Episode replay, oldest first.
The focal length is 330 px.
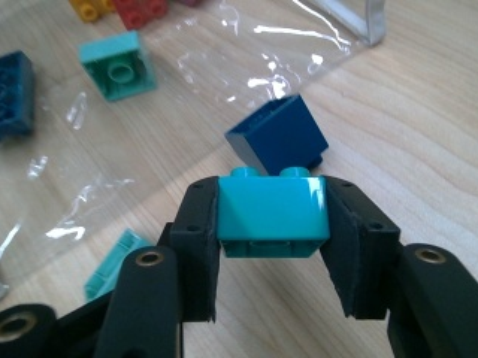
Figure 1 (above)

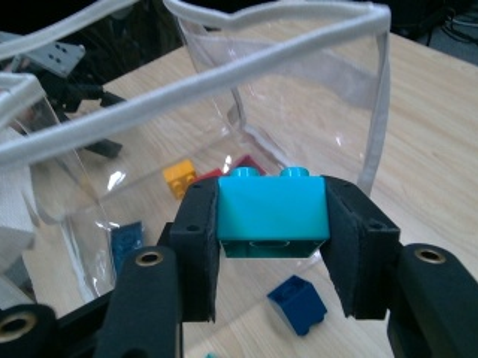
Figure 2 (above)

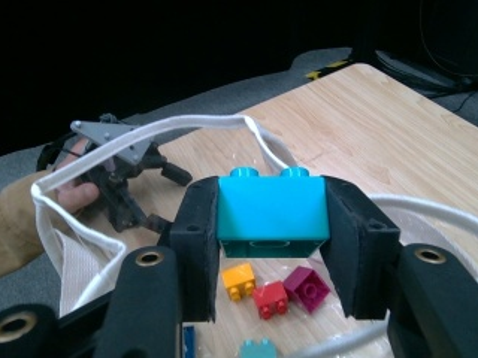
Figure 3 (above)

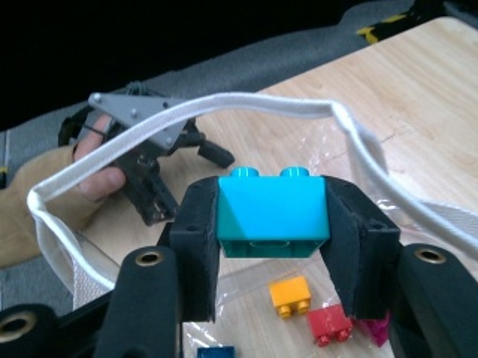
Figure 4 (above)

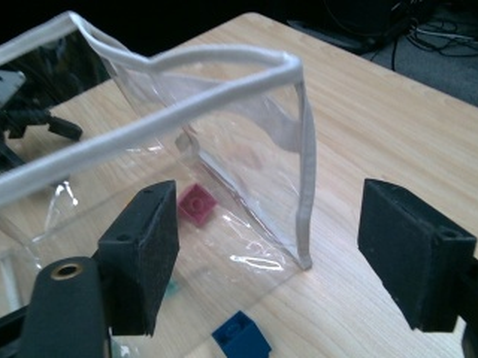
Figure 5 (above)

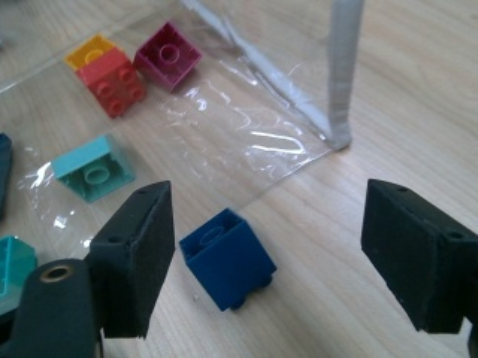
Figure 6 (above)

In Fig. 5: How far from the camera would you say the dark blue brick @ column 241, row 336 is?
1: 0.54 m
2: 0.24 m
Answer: 2
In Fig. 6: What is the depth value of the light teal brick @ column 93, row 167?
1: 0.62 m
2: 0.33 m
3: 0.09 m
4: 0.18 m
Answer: 4
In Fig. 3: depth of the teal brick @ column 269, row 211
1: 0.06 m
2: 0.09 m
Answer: 2
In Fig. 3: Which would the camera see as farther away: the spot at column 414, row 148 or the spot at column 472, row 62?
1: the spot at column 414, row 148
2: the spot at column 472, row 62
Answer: 2
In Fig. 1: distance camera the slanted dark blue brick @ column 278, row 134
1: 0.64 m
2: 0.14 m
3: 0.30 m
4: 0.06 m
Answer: 2
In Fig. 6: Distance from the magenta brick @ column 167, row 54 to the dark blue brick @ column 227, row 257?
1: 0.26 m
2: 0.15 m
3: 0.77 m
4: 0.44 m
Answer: 2
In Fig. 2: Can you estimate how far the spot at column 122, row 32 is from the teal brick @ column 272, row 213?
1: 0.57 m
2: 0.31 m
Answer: 2
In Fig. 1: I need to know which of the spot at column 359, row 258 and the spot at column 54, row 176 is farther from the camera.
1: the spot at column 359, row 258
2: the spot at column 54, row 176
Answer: 2
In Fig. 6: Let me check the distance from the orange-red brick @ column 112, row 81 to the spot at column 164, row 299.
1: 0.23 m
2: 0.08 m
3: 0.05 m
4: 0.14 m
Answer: 4
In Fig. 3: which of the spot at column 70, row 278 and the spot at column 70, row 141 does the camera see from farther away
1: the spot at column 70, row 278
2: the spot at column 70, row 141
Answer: 2
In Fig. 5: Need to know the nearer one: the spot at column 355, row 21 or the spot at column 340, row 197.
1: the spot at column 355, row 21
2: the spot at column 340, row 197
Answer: 2
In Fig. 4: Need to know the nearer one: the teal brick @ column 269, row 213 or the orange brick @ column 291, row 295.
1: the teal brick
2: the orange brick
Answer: 1
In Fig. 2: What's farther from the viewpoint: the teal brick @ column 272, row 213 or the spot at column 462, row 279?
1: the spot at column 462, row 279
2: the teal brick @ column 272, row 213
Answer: 2
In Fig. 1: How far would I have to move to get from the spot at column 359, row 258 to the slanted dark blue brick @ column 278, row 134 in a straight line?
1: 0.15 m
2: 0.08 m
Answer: 2
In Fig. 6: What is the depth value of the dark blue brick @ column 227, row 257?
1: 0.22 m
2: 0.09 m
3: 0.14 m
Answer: 3
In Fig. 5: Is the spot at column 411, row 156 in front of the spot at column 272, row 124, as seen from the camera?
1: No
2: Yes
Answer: 1
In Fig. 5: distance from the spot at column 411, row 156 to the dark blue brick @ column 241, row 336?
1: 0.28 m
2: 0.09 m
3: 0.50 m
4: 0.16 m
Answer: 1
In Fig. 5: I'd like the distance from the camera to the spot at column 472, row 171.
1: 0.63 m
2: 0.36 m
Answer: 2
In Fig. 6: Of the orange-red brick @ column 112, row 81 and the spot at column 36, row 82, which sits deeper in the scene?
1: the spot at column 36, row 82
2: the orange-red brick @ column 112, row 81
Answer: 1
